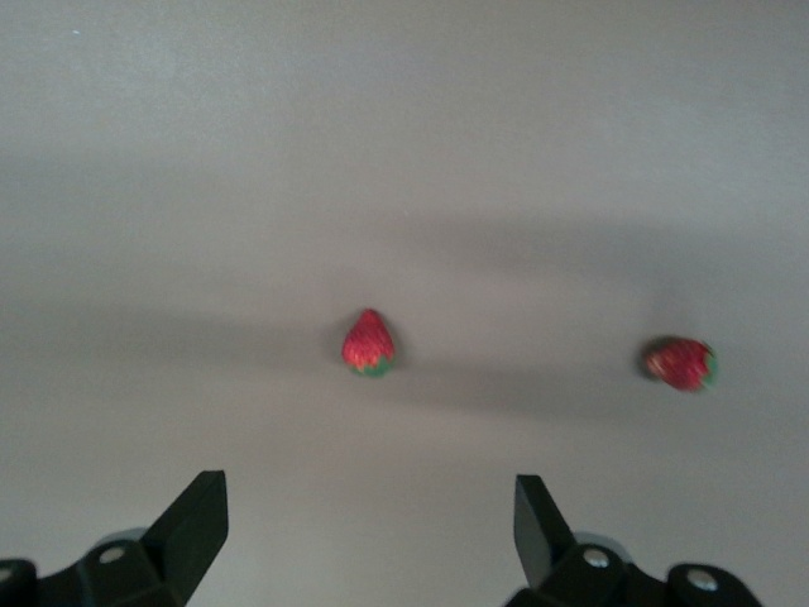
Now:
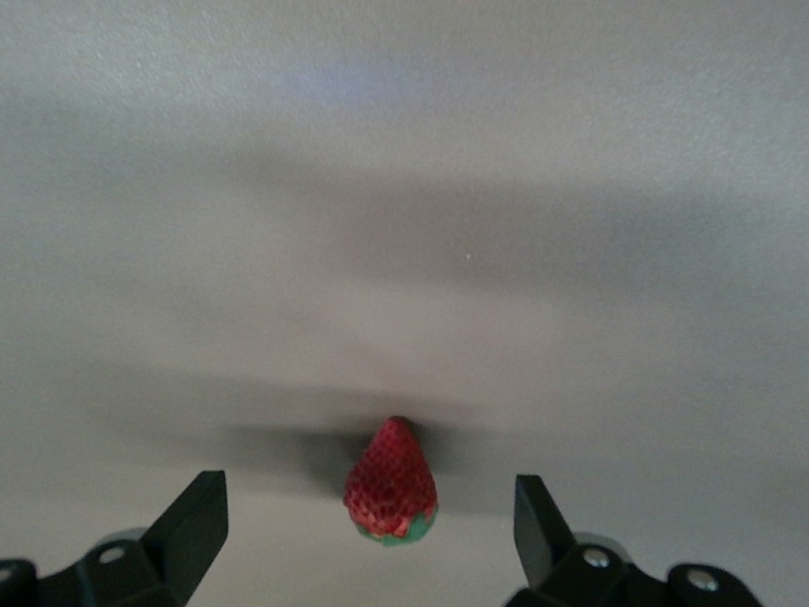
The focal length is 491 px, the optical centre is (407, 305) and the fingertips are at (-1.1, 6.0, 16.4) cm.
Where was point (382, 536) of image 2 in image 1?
[363, 368]
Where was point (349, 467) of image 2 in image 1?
[342, 342]
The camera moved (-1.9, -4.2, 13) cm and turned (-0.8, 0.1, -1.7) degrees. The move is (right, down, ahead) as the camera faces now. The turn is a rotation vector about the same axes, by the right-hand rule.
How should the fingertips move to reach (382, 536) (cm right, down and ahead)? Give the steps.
In image 1: (363, 368)
Lens distortion: small
Without the rotation = (363, 368) rotated by (0.8, -0.1, 1.7) degrees = (360, 360)
Parallax in y = 360 − 536 = -176 px
Pixels from centre = 360 − 305 = 55 px
Depth = (focal length × move down − pixels from centre × move ahead) / parallax = (491 × (-4.2) − 55 × 13) / (-176) = (-2062.2 − 715) / (-176) = -2777.2 / (-176) = 15.8 cm
Right of the camera = (x − centre x) × depth / focal length = (382 − 407) × 15.8 / 491 = -0.8 cm
Down from the camera = (y − centre y) × depth / focal length = (536 − 305) × 15.8 / 491 = 7.4 cm
Offset = (right, down, depth) − fingertips = (-0.8, 7.4, 15.8) − (-1.1, 6.0, 16.4) = (0.3, 1.4, -0.6) cm
Between the fingers? maybe
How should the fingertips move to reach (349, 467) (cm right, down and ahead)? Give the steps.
In image 1: (342, 342)
Lens distortion: small
Without the rotation = (342, 342) rotated by (0.8, -0.1, 1.7) degrees = (340, 333)
Parallax in y = 333 − 467 = -134 px
Pixels from centre = 333 − 305 = 28 px
Depth = (focal length × move down − pixels from centre × move ahead) / parallax = (491 × (-4.2) − 28 × 13) / (-134) = (-2062.2 − 364) / (-134) = -2426.2 / (-134) = 18.1 cm
Right of the camera = (x − centre x) × depth / focal length = (349 − 407) × 18.1 / 491 = -2.1 cm
Down from the camera = (y − centre y) × depth / focal length = (467 − 305) × 18.1 / 491 = 6.0 cm
Offset = (right, down, depth) − fingertips = (-2.1, 6.0, 18.1) − (-1.1, 6.0, 16.4) = (-1.0, 0.0, 1.7) cm
Between the fingers? no
